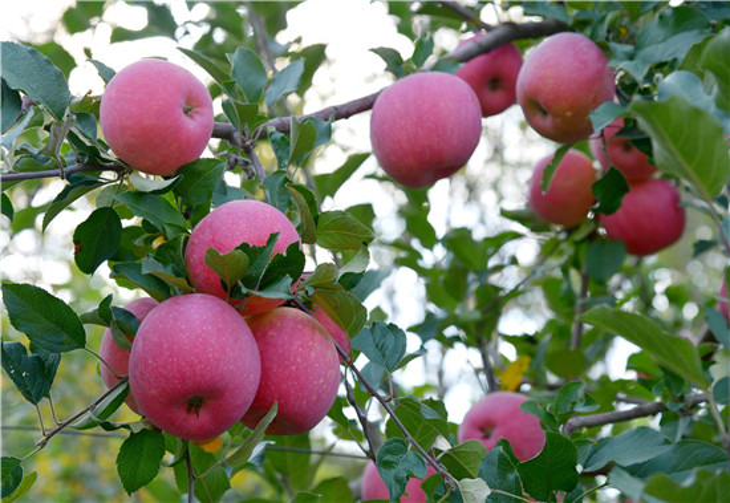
### Work out how far the tree branch at x=625, y=414 is from the camera's viewpoint. [m] A rough figure will do. Number only.
0.90

### Which of the green leaf at x=652, y=341 and the spot at pixel x=593, y=244 is at the front, depth-wise?
green leaf at x=652, y=341

### What distance separates the spot at pixel x=191, y=424 from the camera in m? A rough figure will do. Number only.
0.67

### Does the camera see the spot at pixel x=401, y=134 at a greater distance than the apple at x=194, y=366?
Yes.

### how far the green leaf at x=652, y=341 from the tree branch at x=625, y=414
[m] A rough figure will do. Number only.
0.30

### Compute the depth of the spot at pixel x=106, y=170 in camera coordinates. [m] A rough figure will do. Number only.
0.74

